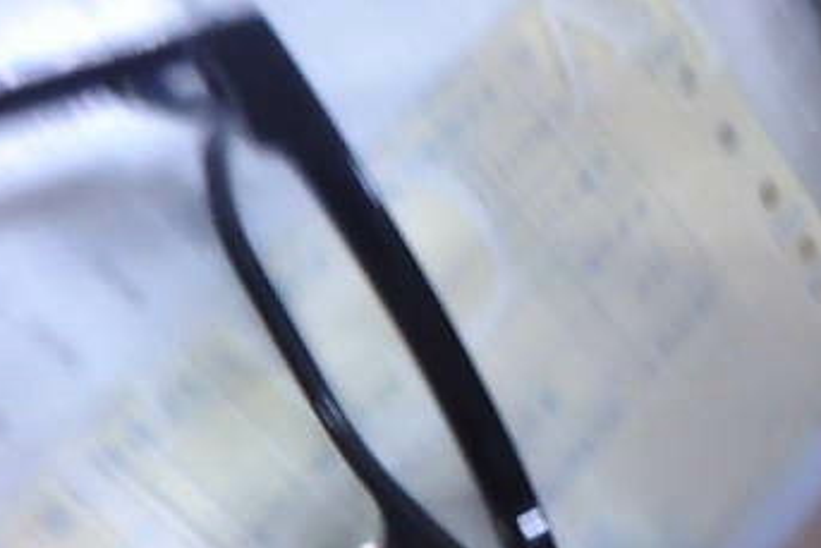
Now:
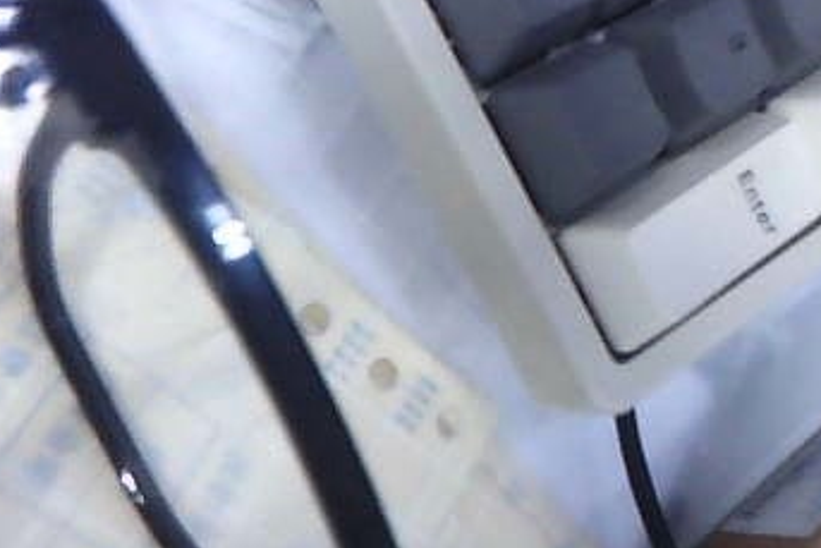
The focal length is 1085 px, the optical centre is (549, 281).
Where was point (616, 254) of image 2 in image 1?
out of view
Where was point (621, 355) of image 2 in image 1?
out of view
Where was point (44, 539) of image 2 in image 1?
[583, 310]
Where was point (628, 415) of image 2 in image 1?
out of view
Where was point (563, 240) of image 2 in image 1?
out of view
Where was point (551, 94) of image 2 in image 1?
out of view
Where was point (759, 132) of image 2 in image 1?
out of view
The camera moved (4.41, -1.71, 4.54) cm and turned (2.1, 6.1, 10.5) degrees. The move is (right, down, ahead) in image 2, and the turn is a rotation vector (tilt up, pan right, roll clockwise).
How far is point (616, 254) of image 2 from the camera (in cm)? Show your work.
Same point in image 1: out of view, so can't triangulate
Depth by eye ≈ 13.1 cm
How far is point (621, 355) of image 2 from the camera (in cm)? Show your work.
Same point in image 1: out of view, so can't triangulate
Depth by eye ≈ 13.8 cm
